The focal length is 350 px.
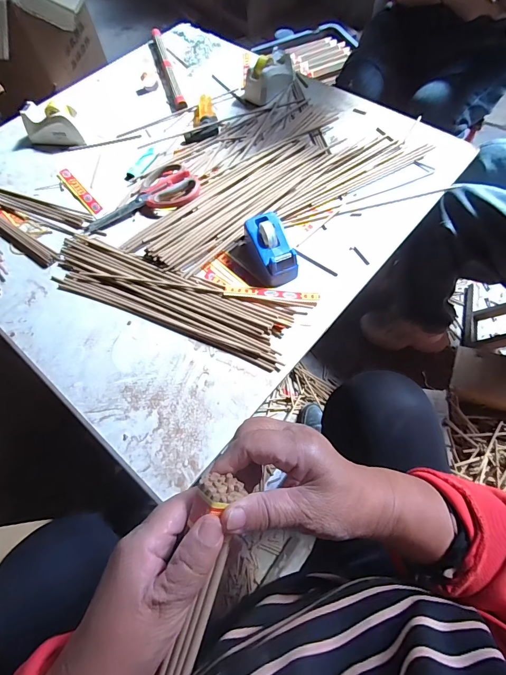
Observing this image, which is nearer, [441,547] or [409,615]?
[409,615]

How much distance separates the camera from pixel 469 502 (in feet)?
0.81

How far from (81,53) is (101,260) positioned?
4.261 feet

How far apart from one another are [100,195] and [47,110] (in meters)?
0.21

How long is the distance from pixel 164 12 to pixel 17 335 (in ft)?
6.87

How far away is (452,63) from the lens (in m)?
0.77

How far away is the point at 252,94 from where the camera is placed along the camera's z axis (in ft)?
2.33

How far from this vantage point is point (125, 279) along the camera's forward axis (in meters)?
0.53

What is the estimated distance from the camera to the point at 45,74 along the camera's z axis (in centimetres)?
120.7

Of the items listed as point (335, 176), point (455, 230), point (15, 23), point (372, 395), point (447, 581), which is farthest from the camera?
point (15, 23)

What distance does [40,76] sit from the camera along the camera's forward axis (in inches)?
47.22

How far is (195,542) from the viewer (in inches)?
7.71

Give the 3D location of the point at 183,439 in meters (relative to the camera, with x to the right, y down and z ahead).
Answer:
(-0.086, 0.125, 0.429)

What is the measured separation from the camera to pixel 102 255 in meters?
0.55

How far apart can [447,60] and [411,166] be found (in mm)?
386

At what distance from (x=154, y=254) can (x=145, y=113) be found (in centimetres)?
39.0

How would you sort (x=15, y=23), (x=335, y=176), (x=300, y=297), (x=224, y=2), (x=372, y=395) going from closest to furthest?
(x=372, y=395), (x=300, y=297), (x=335, y=176), (x=15, y=23), (x=224, y=2)

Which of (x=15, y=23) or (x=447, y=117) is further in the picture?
(x=15, y=23)

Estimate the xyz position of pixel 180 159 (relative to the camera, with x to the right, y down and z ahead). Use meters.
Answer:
(-0.136, -0.333, 0.652)

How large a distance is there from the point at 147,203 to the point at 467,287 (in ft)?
2.93

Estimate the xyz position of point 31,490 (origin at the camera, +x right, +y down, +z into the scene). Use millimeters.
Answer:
(-538, 372, 847)

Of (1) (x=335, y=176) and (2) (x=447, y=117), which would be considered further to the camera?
(2) (x=447, y=117)

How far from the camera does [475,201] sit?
657 millimetres
